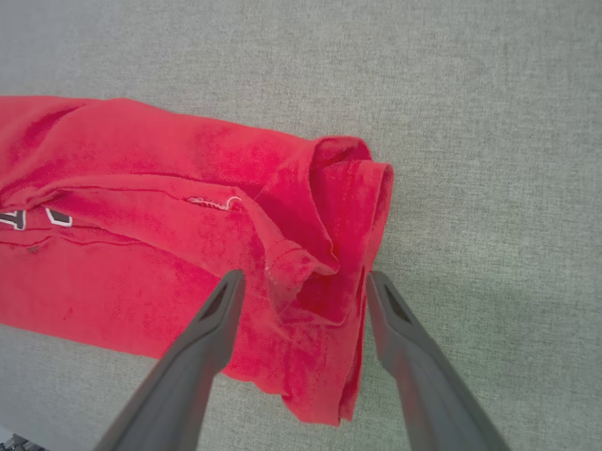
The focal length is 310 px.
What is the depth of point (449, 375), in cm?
6.8
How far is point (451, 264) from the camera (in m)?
0.146
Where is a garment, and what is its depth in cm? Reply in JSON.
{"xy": [91, 204], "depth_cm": 18.9}
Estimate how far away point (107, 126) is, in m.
0.184
